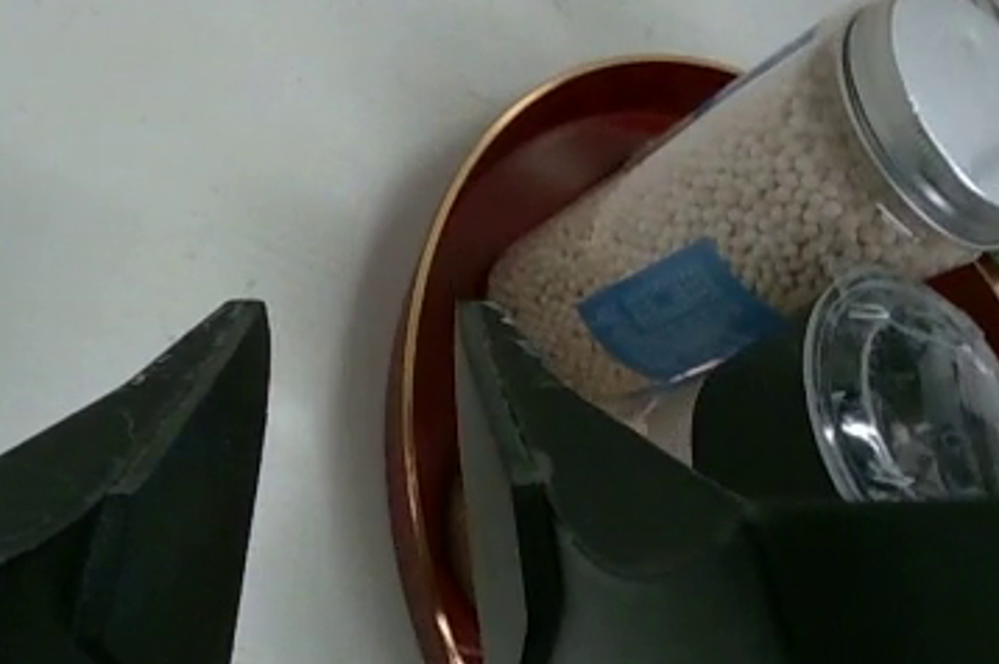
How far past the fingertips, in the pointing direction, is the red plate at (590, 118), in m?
0.184 meters

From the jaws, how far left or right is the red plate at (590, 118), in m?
right: 0.074 meters

